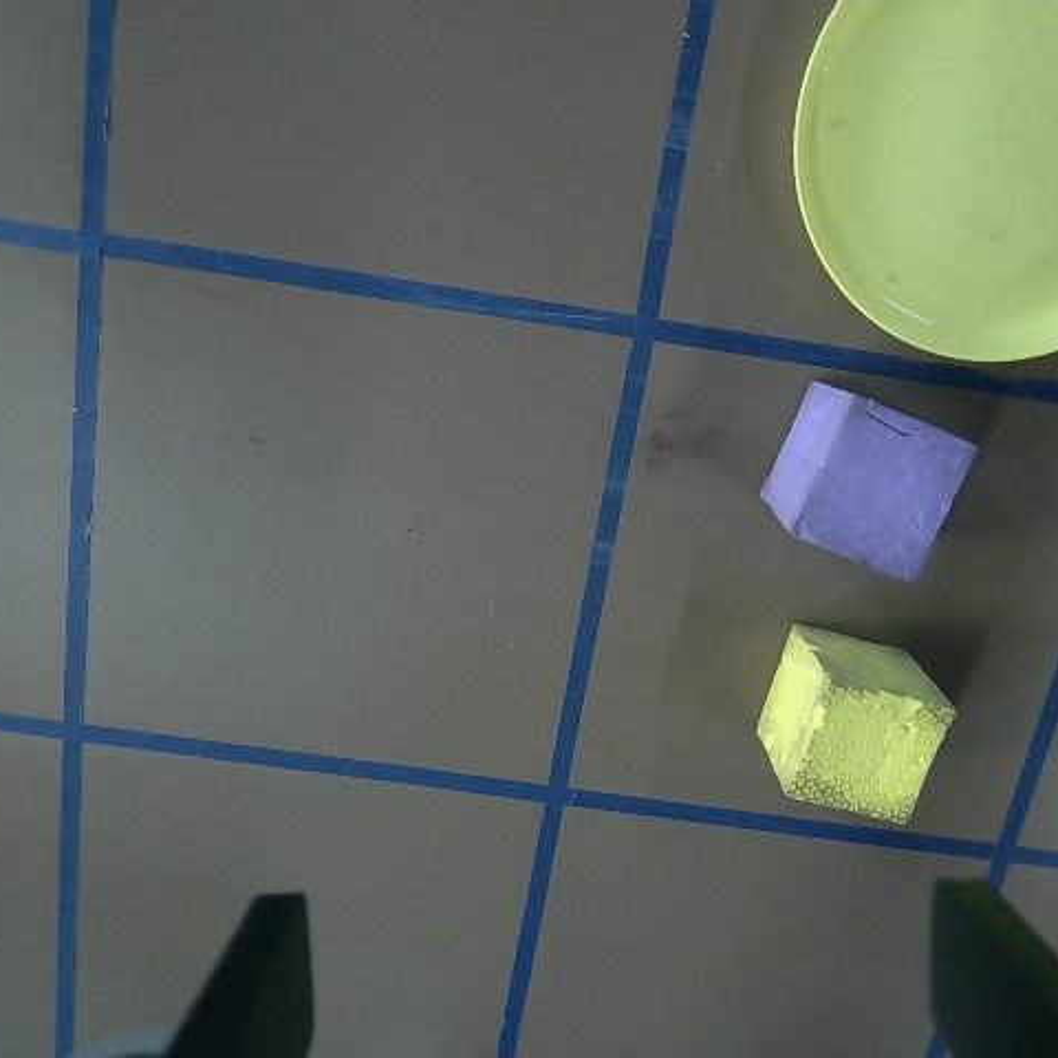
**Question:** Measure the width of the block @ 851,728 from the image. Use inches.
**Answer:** About 3.2 inches across.

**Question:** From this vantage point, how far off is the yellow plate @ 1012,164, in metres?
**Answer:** I'd estimate 0.437 metres.

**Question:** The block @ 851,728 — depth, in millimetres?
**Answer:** The camera is 445 millimetres from the block @ 851,728.

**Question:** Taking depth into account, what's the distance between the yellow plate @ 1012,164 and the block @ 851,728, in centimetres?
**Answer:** It's about 25.3 centimetres.

